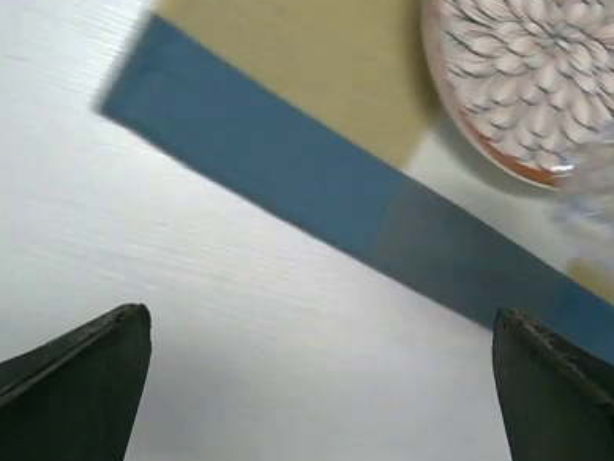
Roughly how far is the surface at x=250, y=106 from the surface at x=56, y=455 in the actual scene? Tell me briefly.
Approximately 301 mm.
What depth would a depth sensor at the camera report for the surface at x=51, y=299? Tell me briefly.
Estimated at 371 mm.
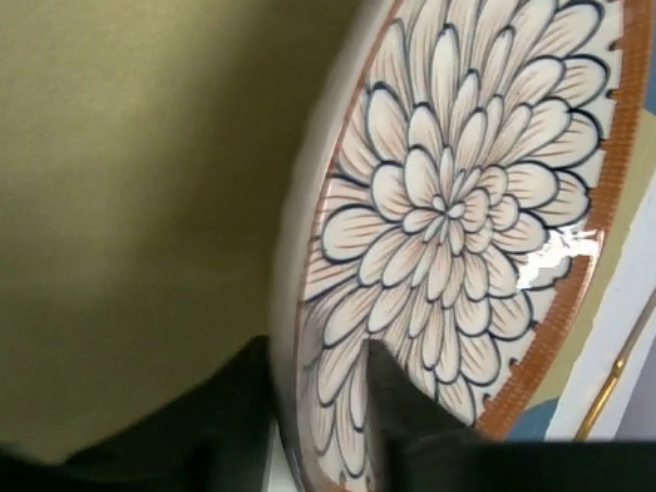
Roughly how far is the surface at x=320, y=433 from the surface at x=161, y=153 in the actual scene? Tell me briefly.
Approximately 87 mm.
What depth would a depth sensor at the camera report for the surface at x=412, y=204? Tell me briefly.
Estimated at 177 mm.
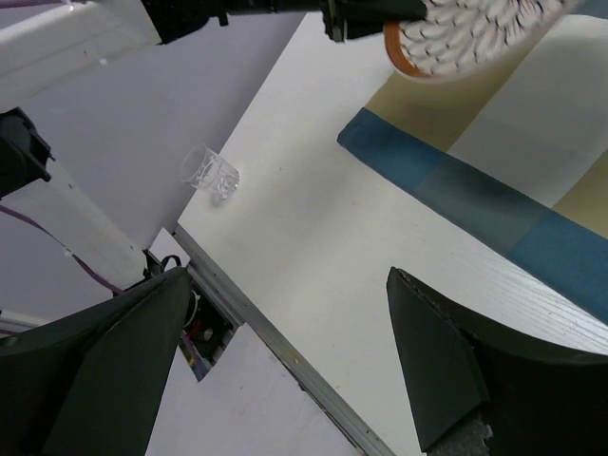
Roughly how far is the surface at x=444, y=229 from the surface at x=116, y=159 in the actual scene? Tell me briefly.
Approximately 682 mm.
What depth would a depth sensor at the camera report for the surface at x=444, y=229? Tell me briefly.
Estimated at 408 mm.
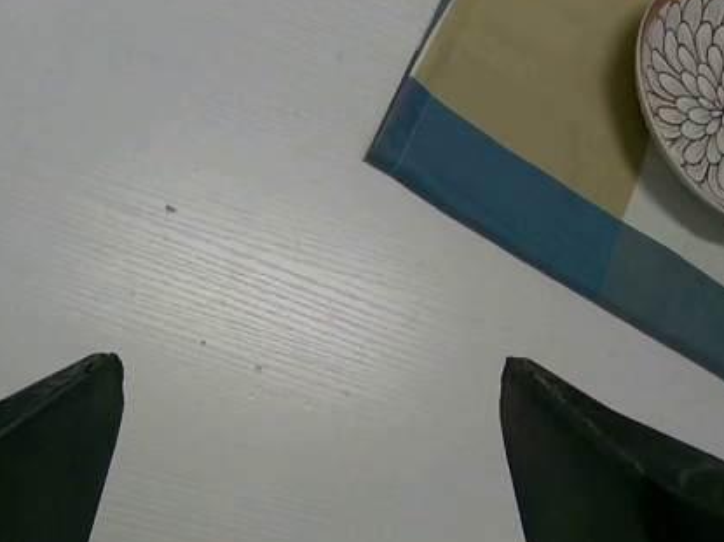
Roughly how far is the surface at x=18, y=401 from the surface at x=407, y=288 in the actual scene? Tell me briefly.
Approximately 330 mm.
What depth would a depth sensor at the camera report for the surface at x=407, y=288? Tell me briefly.
Estimated at 428 mm.
